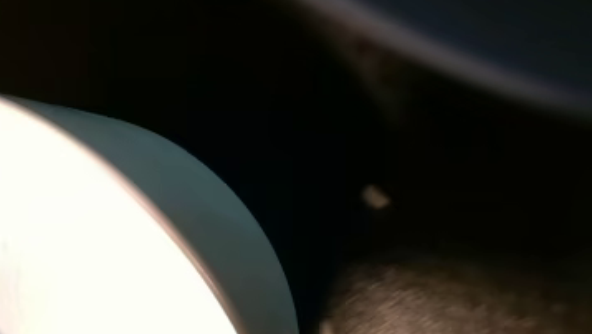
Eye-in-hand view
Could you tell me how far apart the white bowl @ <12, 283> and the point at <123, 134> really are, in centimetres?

Approx. 5.7 cm.

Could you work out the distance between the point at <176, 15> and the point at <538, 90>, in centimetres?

Approx. 7.2 cm.

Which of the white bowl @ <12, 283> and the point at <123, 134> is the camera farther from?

The white bowl @ <12, 283>.

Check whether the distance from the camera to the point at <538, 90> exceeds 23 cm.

No.

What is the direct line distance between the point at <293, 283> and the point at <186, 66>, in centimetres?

Approx. 5.2 cm.

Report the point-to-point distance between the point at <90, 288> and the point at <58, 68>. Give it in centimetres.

Approx. 5.1 cm.

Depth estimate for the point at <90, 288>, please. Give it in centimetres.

Approx. 12.3 cm.

